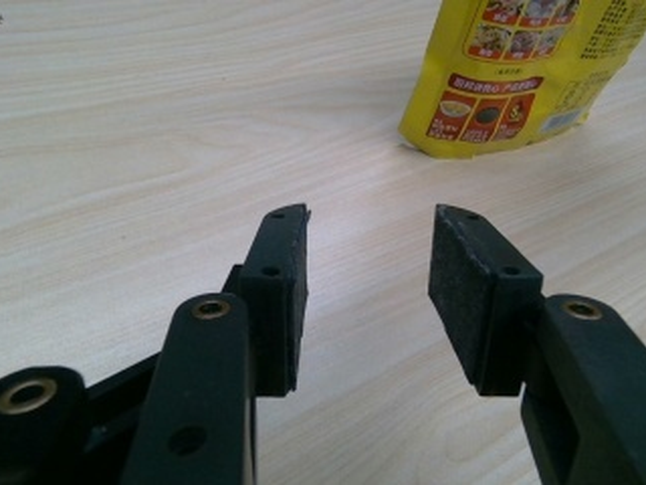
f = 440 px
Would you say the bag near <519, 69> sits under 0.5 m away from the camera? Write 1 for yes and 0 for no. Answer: 1
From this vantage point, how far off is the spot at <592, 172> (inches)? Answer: Approximately 10 in
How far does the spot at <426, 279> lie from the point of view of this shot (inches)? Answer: Approximately 7 in
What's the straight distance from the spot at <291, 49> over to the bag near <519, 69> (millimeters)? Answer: Approximately 147 mm
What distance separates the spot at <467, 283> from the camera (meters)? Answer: Approximately 0.09 m
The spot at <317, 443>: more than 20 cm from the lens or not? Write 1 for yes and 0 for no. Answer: 0
